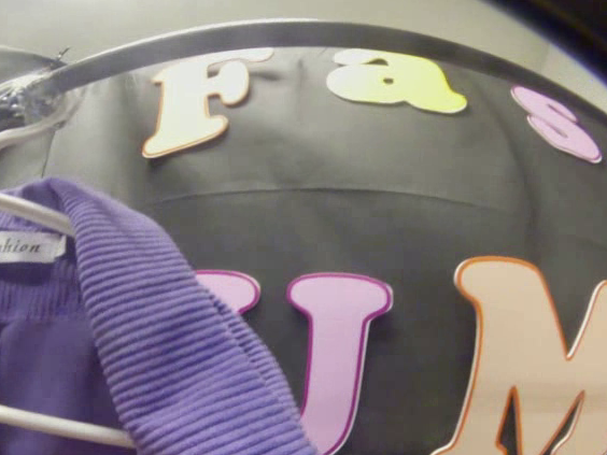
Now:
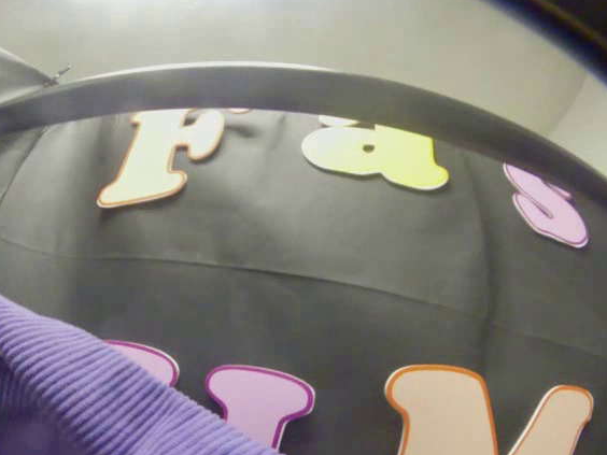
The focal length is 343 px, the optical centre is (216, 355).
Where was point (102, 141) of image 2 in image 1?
[128, 104]
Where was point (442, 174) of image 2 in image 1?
[461, 99]
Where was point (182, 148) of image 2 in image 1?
[214, 97]
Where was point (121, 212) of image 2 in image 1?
[169, 159]
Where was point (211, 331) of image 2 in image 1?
[283, 248]
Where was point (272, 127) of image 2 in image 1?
[294, 70]
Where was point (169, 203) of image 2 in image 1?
[216, 144]
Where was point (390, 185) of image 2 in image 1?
[417, 110]
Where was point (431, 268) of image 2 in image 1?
[471, 177]
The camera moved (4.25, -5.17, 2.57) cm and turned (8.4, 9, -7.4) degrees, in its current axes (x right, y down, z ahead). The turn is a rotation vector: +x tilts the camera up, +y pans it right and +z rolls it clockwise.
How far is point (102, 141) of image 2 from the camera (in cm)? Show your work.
In image 1: (128, 104)
Lens distortion: too large to triangulate
Estimated depth ≈ 57.2 cm
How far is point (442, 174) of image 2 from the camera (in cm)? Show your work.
In image 1: (461, 99)
Lens distortion: too large to triangulate
Estimated depth ≈ 38.6 cm
